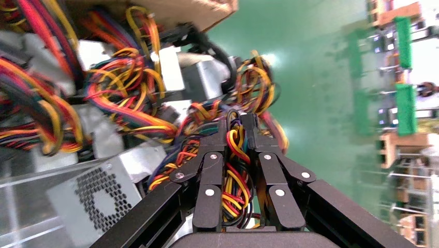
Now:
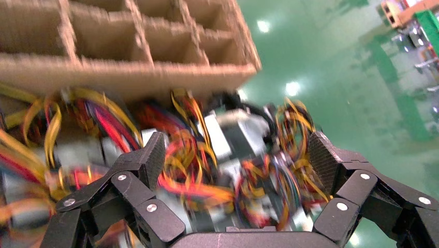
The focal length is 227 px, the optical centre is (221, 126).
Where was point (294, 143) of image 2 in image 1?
[250, 97]
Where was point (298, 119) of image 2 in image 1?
[261, 75]
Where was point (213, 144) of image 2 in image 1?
[164, 76]
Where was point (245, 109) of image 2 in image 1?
[208, 51]
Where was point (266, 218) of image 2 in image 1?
hidden
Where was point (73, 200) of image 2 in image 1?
on the gripper
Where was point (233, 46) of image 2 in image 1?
out of view
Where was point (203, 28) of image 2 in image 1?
out of view
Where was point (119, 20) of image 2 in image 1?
out of view
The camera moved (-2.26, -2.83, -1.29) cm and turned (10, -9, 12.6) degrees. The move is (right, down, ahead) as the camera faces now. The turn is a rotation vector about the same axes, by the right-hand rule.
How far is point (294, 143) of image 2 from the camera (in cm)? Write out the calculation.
Match in image 1: (250, 97)
Lens distortion: small
Without the rotation = (250, 97) rotated by (-10, 9, -12.6) degrees = (284, 127)
Disparity in y = 127 - 143 = -16 px
Pixels from centre = 127 - 126 = 1 px
Depth = (focal length · move down - pixels from centre · move ahead) / disparity = (227 · (-2.83) - 1 · (-1.29)) / (-16) = (-642.41 - (-1.29)) / (-16) = -641.12 / (-16) = 40.1 cm
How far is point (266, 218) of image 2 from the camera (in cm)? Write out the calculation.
Match in image 1: hidden, so can't triangulate
Depth ≈ 31.0 cm
